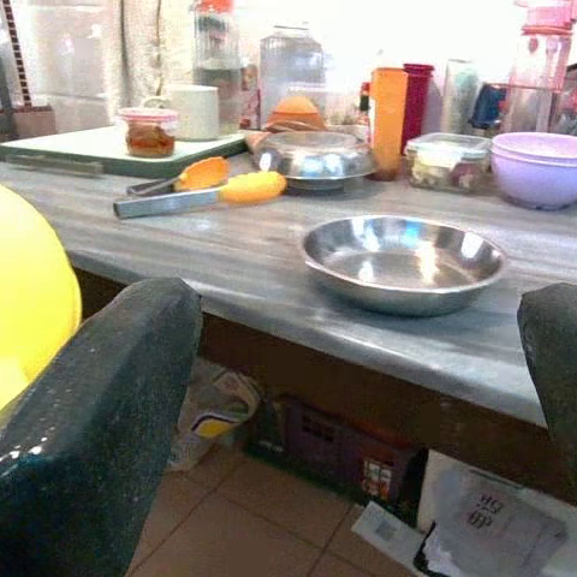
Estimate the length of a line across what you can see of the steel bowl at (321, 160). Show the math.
Actual size ≈ 15.7 cm
Opposite edges: (255, 160), (374, 160)
Apparent size = 374 - 255 = 119 px
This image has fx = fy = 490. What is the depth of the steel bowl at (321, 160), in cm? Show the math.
Distance = focal length · actual size / apparent size = 490 · 15.7 / 119 = 64.6 cm
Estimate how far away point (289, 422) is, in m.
1.067
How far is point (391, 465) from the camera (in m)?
0.966
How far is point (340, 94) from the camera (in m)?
0.965
